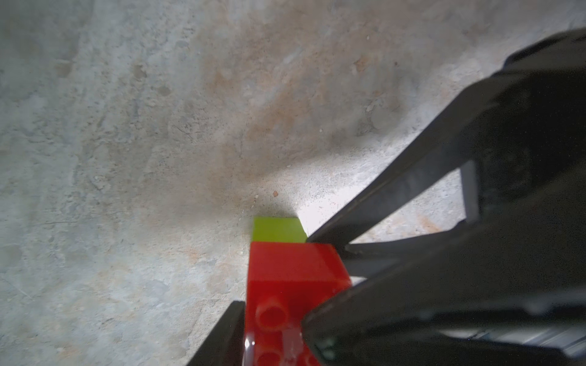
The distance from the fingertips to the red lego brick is 3.9 cm.
